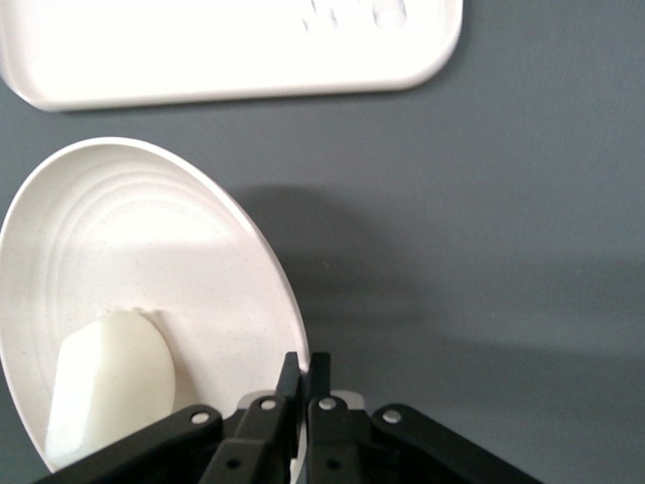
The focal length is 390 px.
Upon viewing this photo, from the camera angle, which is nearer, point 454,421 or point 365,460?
point 365,460

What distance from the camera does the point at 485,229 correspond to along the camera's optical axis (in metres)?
0.23

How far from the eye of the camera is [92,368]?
0.621ft

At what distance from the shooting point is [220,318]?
18.4 centimetres

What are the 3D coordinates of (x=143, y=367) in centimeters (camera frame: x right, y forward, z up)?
(-9.1, 19.4, -6.2)

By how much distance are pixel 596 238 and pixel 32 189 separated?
11.42 inches

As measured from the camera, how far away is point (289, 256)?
0.26 meters

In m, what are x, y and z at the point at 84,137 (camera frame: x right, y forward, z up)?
(-0.174, 0.279, 0.076)

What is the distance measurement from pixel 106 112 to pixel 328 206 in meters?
0.17

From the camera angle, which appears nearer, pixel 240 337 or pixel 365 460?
pixel 365 460

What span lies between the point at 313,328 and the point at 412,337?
0.07 m

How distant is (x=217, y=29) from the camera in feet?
0.79

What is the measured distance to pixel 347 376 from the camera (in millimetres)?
269

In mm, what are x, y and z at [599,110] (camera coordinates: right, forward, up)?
(147, 208, 72)

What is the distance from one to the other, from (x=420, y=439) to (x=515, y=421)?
189 millimetres

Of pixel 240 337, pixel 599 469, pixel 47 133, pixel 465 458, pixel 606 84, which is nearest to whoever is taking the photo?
pixel 465 458

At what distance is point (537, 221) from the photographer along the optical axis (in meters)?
0.23

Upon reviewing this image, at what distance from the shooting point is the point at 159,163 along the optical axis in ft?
0.57

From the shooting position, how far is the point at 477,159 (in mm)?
226

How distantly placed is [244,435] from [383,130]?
185 mm

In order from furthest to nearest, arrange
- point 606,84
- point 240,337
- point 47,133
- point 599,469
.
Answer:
point 47,133 > point 599,469 > point 606,84 > point 240,337

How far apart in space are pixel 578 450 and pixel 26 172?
0.43 meters

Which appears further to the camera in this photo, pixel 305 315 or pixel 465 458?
pixel 305 315
